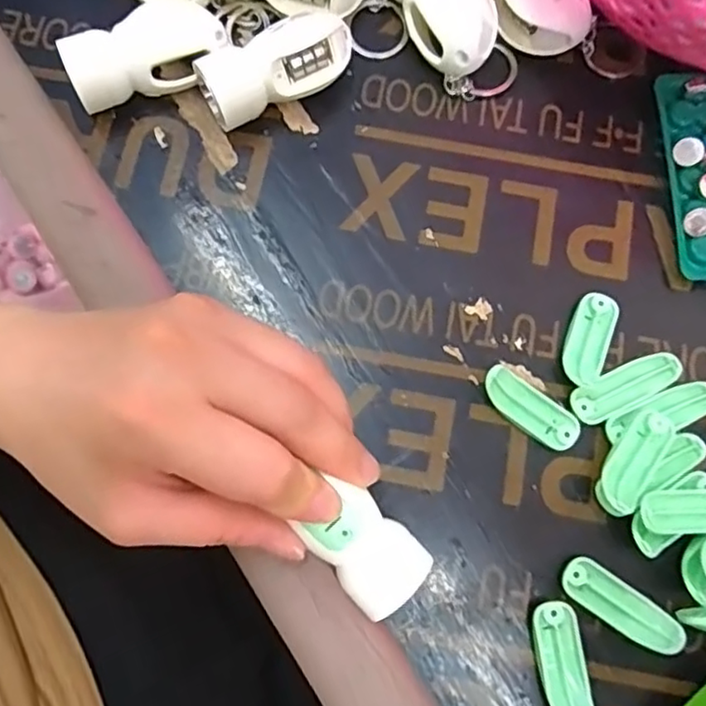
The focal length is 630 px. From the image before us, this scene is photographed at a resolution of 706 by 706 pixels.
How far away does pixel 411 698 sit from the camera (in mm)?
219

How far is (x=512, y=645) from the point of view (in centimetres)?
23.5

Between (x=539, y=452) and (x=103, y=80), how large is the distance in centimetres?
23.1

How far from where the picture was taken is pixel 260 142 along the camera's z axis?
0.27m

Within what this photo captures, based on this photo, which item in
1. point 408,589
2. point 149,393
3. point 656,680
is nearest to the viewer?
point 149,393

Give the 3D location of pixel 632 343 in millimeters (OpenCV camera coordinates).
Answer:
(113, -4, 258)

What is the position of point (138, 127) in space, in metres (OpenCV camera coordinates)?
(-0.094, -0.099, 0.271)

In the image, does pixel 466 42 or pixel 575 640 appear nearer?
pixel 575 640

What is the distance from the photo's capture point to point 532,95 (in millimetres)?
282

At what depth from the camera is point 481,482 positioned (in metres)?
0.25

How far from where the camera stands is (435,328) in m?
0.26

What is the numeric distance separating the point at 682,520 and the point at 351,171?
18.7 centimetres

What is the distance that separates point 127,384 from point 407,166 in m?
0.16

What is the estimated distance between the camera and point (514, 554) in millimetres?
241

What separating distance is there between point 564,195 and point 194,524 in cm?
19.9

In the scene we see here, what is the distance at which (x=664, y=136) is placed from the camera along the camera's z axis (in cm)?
27.6

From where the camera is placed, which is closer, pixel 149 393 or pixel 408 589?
pixel 149 393

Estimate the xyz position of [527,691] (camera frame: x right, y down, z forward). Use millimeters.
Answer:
(62, 120, 231)

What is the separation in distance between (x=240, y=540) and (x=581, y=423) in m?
0.14

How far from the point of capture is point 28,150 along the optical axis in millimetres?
259

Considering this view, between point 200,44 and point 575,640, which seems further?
point 200,44

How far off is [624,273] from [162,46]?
21.2 cm

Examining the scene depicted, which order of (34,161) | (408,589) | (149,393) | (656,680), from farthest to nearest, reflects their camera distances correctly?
(34,161), (656,680), (408,589), (149,393)
